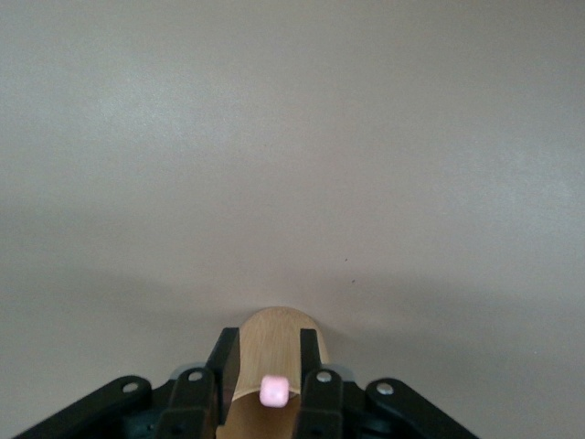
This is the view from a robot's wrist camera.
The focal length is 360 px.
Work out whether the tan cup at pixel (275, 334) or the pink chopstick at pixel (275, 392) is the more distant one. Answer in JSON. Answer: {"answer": "tan cup"}
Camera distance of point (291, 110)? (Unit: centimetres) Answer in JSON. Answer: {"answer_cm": 29.0}
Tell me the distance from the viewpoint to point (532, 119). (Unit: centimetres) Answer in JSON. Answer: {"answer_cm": 28.7}
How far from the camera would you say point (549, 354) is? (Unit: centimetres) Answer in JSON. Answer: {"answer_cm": 30.2}
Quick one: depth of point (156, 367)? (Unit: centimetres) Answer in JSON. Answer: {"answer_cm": 30.9}
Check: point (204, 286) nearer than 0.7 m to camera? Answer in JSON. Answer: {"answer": true}
